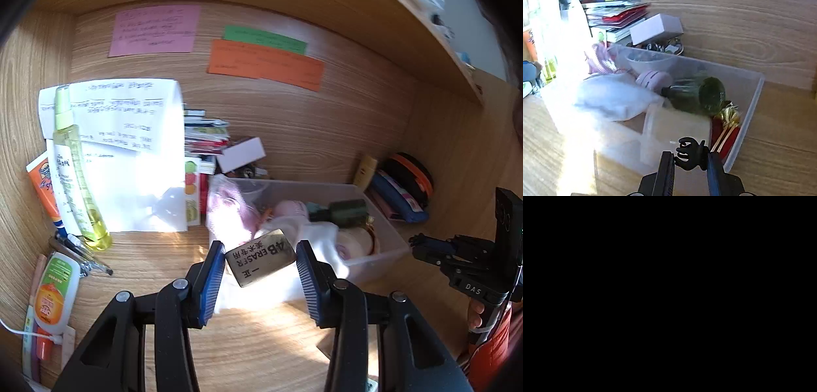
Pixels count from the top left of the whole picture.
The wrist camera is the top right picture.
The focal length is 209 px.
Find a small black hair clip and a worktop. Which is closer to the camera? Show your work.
Small black hair clip: at (689, 153), depth ≈ 12.1 cm
Worktop: at (792, 153), depth ≈ 24.5 cm
Compare the depths: 12.1 < 24.5
Closer to the camera: small black hair clip
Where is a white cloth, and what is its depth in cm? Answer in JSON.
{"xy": [613, 99], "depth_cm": 20.7}
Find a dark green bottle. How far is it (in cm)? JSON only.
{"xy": [698, 93], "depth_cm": 20.5}
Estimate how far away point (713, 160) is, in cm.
10.8
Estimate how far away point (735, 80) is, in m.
0.28
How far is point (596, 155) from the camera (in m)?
0.25
